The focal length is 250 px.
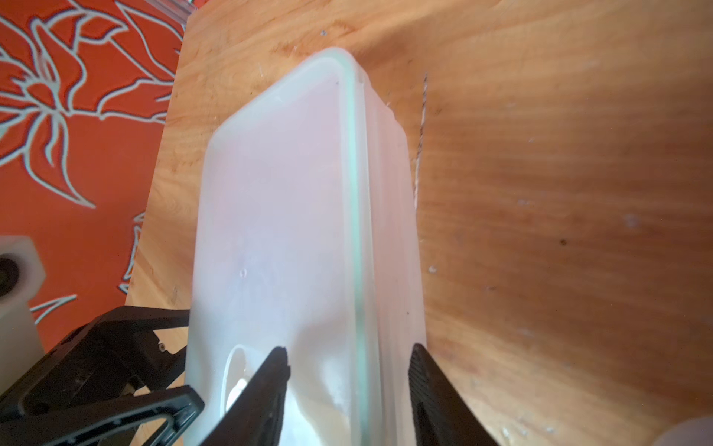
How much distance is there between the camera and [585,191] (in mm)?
111

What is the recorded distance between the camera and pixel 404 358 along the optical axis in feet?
0.359

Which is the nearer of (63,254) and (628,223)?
(628,223)

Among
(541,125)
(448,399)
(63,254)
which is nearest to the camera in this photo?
(448,399)

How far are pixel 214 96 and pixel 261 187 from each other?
1.025 ft

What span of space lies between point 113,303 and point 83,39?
18.11 inches

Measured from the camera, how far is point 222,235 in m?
0.160

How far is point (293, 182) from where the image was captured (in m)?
0.134

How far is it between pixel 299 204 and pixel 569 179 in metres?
0.128

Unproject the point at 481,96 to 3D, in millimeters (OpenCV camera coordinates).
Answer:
(76, -65, 143)

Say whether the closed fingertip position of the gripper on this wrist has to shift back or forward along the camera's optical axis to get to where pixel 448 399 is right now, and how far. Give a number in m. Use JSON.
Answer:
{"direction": "back", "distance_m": 0.027}

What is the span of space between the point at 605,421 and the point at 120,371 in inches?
10.29

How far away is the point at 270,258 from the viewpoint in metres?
0.134

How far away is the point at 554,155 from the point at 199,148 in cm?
42.5

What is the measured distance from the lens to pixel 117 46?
18.21 inches

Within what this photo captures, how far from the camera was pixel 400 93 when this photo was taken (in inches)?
6.89

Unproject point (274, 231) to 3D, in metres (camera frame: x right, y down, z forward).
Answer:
(-0.040, 0.007, 0.135)

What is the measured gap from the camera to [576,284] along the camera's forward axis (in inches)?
4.25

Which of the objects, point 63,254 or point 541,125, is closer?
point 541,125

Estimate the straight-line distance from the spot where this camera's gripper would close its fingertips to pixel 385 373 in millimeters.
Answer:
14

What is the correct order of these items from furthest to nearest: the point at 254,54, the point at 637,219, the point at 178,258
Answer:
the point at 178,258 > the point at 254,54 > the point at 637,219

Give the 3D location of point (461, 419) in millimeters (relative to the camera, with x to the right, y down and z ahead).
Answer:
(28, 47, 62)

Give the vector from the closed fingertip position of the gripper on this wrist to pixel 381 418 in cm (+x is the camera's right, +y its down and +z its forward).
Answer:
(1.1, 1.3, -1.0)

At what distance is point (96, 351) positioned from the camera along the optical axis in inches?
6.16

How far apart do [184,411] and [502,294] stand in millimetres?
187

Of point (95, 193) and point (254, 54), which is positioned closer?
point (254, 54)

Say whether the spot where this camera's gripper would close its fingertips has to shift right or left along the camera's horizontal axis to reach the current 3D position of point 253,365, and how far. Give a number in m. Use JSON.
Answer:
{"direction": "left", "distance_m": 0.054}
